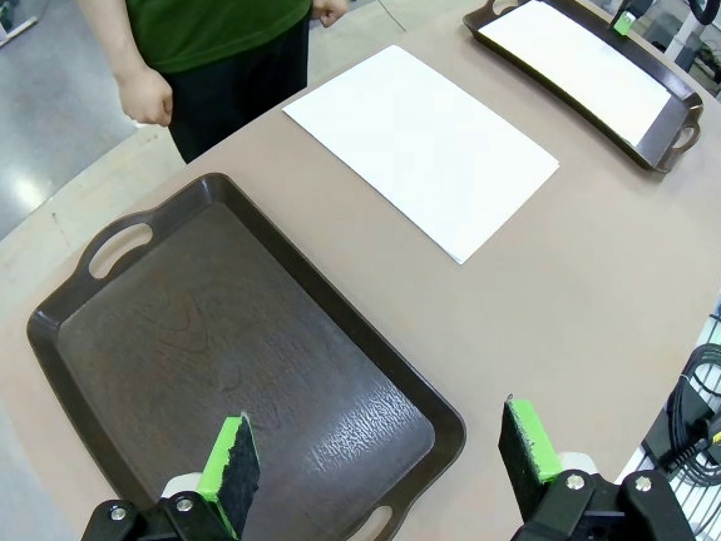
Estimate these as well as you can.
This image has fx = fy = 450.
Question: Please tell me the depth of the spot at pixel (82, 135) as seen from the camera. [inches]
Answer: Approx. 61.7 inches

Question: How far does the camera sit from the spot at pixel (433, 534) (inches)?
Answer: Approx. 14.4 inches

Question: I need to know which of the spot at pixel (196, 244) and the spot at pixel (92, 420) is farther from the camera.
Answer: The spot at pixel (196, 244)

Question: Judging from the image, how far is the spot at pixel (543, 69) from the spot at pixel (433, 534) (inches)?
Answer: Approx. 25.5 inches

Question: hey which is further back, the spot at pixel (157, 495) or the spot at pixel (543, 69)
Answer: The spot at pixel (543, 69)

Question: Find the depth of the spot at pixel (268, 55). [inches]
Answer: Approx. 29.5 inches

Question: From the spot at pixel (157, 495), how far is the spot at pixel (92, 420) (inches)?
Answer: Approx. 3.9 inches

